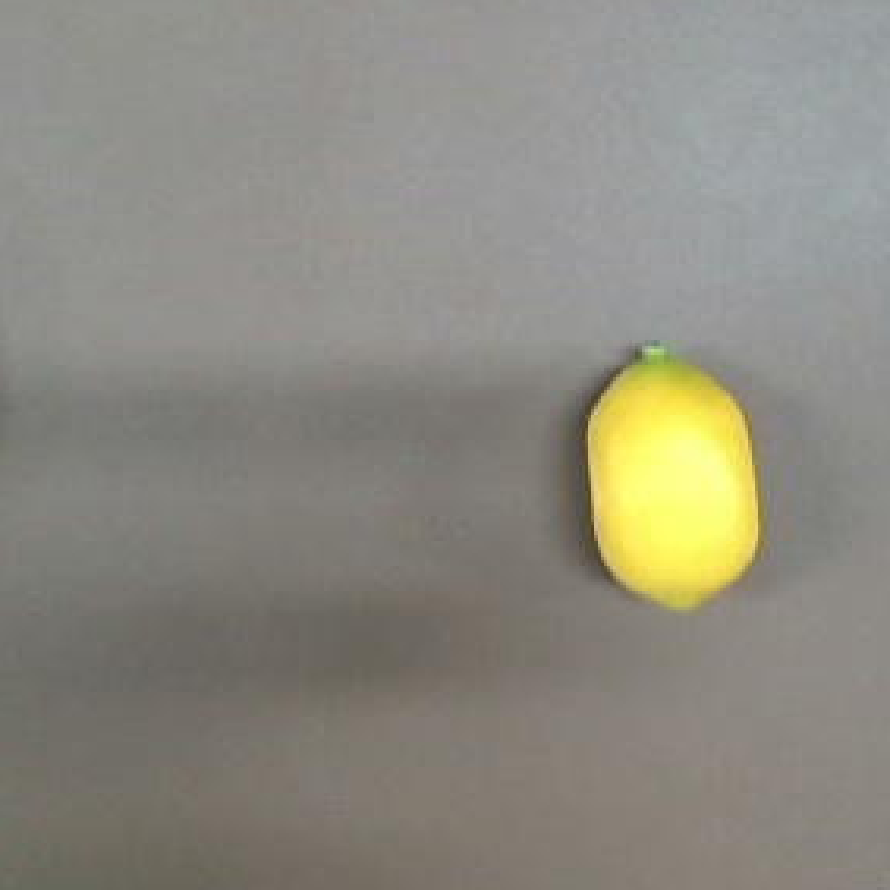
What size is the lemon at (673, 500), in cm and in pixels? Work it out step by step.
Actual size ≈ 9.1 cm
Opposite edges: (661, 347), (683, 607)
Size in the image = √((683 - 661)² + (607 - 347)²) = 261 px
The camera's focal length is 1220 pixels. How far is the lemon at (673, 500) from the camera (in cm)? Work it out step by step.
Depth = focal length · actual size / size in the image = 1220 · 9.1 / 261 = 42.5 cm
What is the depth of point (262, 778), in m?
0.487
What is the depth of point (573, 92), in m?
0.436
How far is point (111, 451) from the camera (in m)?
0.467
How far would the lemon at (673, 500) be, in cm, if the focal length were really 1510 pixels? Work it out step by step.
Depth = focal length · actual size / size in the image = 1510 · 9.1 / 261 = 52.6 cm
